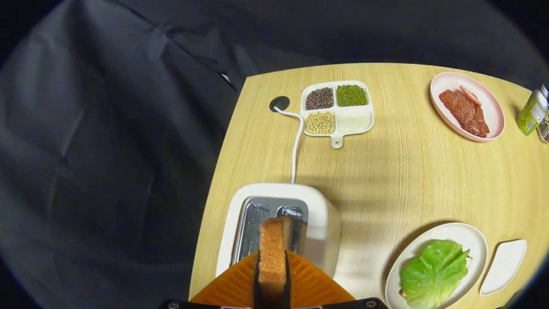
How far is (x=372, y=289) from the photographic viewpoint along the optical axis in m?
0.249

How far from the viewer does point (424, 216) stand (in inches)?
10.72

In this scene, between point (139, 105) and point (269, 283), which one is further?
point (139, 105)

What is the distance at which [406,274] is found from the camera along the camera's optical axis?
22.1 cm

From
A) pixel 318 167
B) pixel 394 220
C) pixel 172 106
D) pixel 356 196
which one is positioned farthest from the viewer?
pixel 172 106

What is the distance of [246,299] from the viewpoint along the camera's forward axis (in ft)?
0.243

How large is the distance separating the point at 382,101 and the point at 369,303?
459mm

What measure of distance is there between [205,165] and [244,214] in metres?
0.734

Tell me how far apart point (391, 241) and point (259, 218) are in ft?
0.783

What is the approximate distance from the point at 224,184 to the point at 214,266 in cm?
23.1

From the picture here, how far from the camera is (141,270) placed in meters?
0.559

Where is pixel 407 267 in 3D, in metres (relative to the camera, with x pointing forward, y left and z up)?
(0.228, -0.216, -0.201)

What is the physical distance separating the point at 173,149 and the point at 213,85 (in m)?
0.356

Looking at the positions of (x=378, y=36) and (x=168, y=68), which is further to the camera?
(x=168, y=68)

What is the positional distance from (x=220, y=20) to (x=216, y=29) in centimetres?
6.0

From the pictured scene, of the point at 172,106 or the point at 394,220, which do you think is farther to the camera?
the point at 172,106

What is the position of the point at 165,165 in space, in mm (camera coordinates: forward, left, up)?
(781, 461, -45)

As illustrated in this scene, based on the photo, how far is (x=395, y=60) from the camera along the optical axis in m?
0.496

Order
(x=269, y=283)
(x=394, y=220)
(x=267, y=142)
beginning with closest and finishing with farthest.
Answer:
1. (x=269, y=283)
2. (x=394, y=220)
3. (x=267, y=142)

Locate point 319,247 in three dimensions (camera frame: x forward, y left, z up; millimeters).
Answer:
(182, -45, -106)

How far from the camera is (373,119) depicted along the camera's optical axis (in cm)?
37.9

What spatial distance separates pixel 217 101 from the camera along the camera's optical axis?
864 millimetres

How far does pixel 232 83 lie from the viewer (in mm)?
880
